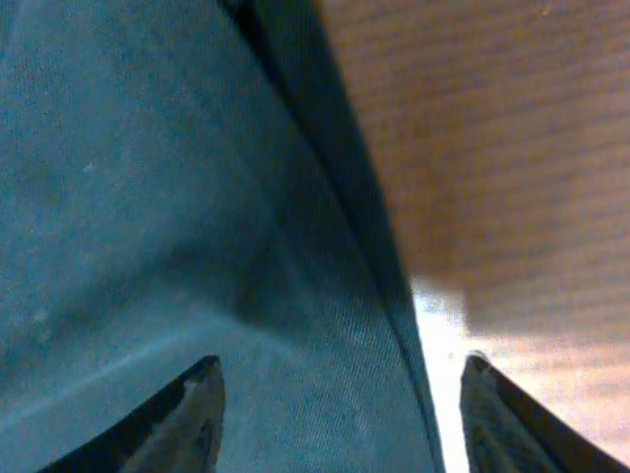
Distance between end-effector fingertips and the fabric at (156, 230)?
6.1 cm
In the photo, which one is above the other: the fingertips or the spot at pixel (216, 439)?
the fingertips
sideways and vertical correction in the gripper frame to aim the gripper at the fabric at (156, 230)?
4.7 cm left and 2.7 cm up
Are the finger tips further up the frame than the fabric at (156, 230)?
no
